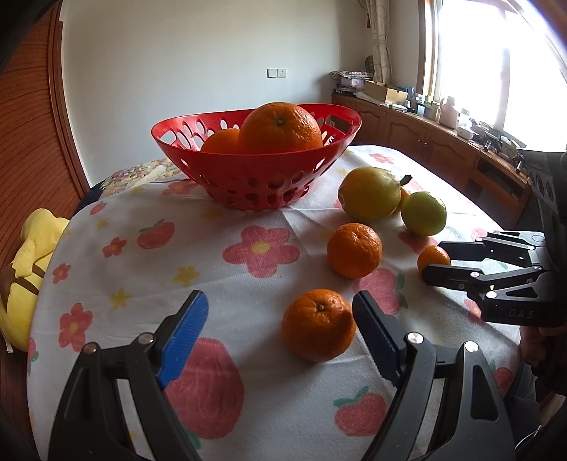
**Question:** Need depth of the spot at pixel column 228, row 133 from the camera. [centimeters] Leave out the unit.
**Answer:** 23.8

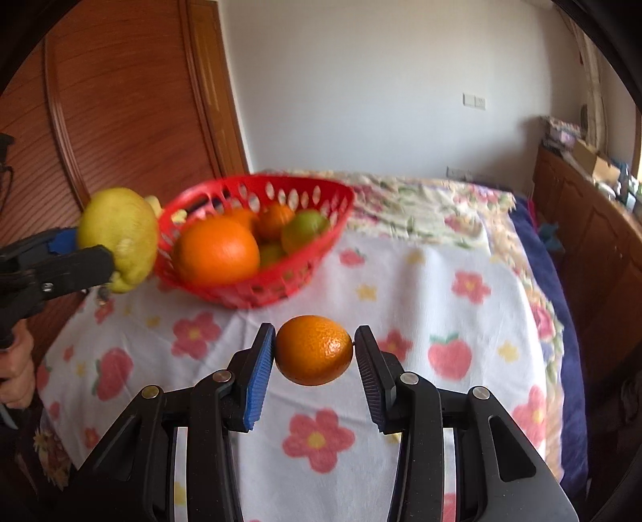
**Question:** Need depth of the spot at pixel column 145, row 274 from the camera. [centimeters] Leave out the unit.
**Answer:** 11.9

